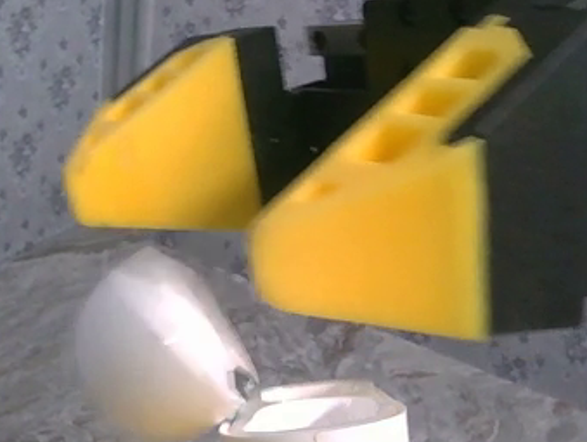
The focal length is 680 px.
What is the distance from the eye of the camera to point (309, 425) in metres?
0.072

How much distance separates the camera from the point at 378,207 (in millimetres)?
105

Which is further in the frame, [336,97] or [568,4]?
[336,97]

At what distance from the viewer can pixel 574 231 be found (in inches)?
4.82

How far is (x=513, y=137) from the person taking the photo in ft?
0.349

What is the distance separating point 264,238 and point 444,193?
1.14 inches

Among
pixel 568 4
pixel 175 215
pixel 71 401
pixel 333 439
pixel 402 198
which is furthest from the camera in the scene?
pixel 71 401

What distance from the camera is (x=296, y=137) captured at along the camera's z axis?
0.699ft

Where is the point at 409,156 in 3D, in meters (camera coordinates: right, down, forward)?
(0.018, -0.010, 0.108)

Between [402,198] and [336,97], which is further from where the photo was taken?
[336,97]

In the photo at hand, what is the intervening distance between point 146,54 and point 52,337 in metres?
0.367

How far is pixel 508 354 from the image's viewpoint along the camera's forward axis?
746 mm

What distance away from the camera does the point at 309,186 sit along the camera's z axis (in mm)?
113

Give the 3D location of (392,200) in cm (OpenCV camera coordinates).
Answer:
(1.5, -0.3, 10.4)

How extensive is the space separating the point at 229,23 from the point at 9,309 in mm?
383

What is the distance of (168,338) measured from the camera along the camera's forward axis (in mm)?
69

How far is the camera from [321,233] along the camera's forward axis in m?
0.107

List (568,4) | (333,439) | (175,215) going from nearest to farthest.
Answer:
(333,439), (568,4), (175,215)

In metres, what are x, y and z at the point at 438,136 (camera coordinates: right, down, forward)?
(0.023, -0.013, 0.108)

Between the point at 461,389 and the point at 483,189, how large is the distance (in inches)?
23.15

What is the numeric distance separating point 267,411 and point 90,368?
2.0 centimetres

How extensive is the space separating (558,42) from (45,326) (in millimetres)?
604

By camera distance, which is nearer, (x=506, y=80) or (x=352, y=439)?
(x=352, y=439)
